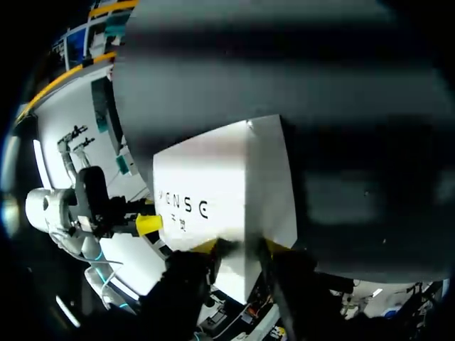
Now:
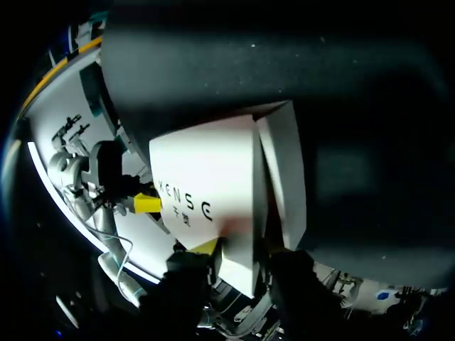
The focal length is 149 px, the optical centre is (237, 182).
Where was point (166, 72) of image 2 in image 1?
[168, 81]
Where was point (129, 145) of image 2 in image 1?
[131, 166]
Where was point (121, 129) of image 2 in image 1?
[124, 149]
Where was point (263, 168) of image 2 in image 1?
moved
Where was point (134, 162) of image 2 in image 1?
[135, 184]
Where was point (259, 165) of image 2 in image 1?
moved
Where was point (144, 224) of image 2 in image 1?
[140, 247]
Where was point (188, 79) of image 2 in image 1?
[183, 85]
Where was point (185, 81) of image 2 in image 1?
[181, 87]
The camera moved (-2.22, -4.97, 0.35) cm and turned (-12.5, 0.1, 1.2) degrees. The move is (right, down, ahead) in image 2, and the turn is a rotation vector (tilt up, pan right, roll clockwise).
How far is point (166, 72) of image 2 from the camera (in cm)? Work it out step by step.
Match in image 1: (168, 81)
Lens distortion: too large to triangulate
Depth ≈ 12.8 cm
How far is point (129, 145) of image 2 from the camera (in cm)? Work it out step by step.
Match in image 1: (131, 166)
Lens distortion: too large to triangulate
Depth ≈ 208.7 cm
